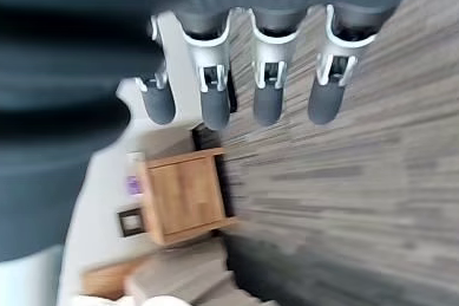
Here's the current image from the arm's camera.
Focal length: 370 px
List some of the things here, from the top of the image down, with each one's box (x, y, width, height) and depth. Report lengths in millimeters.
- wooden nightstand: [140, 148, 96, 98]; 1619 mm
- black picture frame: [118, 208, 28, 29]; 1813 mm

